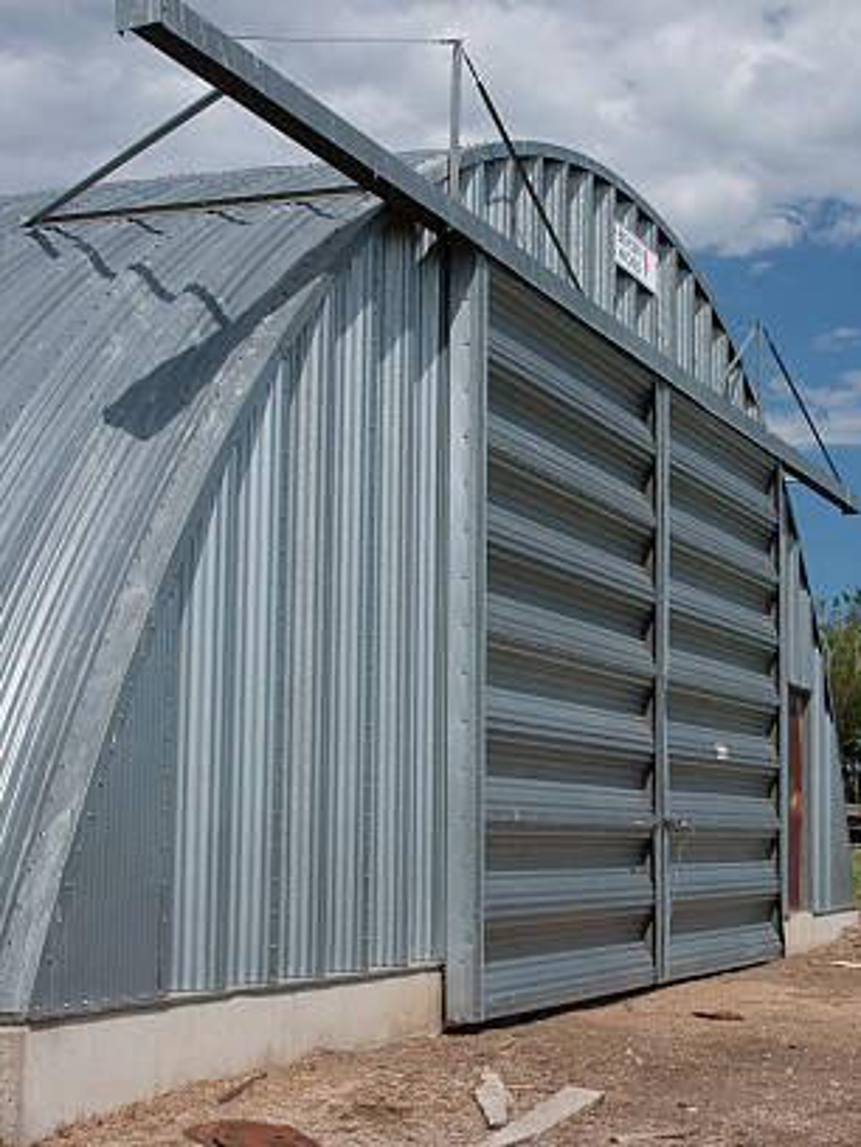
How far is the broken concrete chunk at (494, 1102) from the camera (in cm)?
868.4
